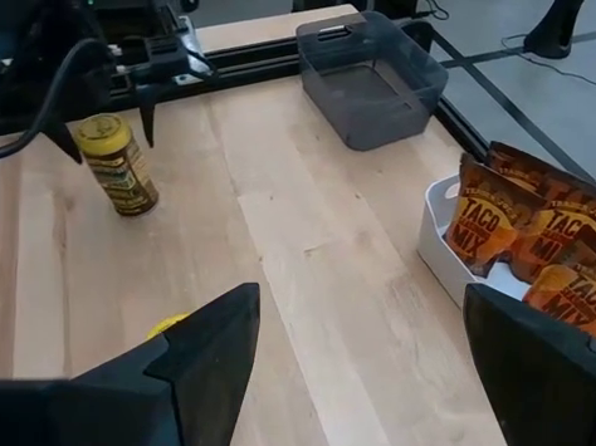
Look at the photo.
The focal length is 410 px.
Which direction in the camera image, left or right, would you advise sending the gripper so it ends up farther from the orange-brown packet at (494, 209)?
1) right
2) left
2
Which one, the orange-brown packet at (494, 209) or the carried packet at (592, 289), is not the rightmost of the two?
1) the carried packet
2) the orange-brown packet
2
